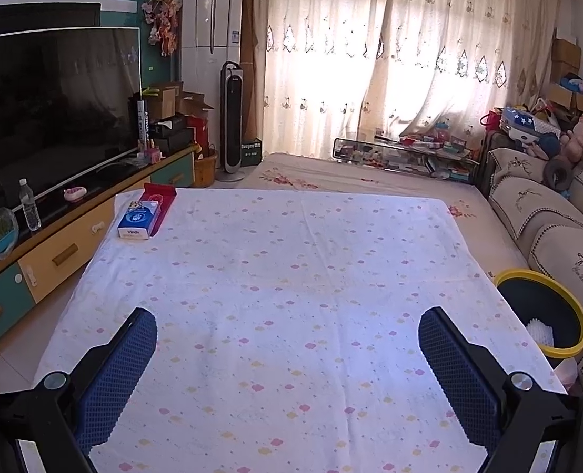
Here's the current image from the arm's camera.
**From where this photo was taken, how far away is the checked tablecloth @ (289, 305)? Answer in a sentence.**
I don't see the checked tablecloth anywhere in the frame.

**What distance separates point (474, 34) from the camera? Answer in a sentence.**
The camera is 209 cm from point (474, 34).

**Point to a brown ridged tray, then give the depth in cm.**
I don't see any brown ridged tray in this image.

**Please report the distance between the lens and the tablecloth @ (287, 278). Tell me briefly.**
About 42 cm.

